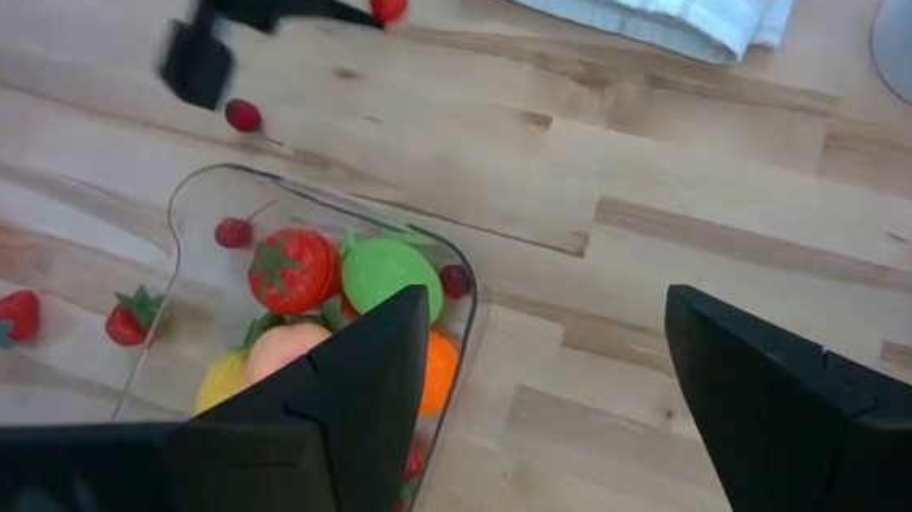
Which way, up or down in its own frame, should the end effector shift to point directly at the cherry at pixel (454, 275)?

Down.

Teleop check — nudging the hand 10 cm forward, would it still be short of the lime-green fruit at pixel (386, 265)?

Yes.

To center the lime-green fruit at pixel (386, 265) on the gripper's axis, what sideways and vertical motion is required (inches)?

Left: 3.3 in and down: 3.2 in.

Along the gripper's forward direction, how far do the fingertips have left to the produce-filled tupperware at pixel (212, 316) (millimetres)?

224 mm.

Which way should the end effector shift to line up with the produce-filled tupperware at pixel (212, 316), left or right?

Left.

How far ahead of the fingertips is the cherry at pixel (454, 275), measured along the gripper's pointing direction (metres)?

0.208 m.

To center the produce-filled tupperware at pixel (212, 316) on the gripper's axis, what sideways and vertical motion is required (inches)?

Left: 8.7 in and down: 5.5 in.

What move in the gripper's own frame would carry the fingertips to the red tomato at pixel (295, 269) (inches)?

Left: 5.4 in, down: 3.2 in and forward: 7.3 in.

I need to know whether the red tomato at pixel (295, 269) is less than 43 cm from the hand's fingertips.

Yes.

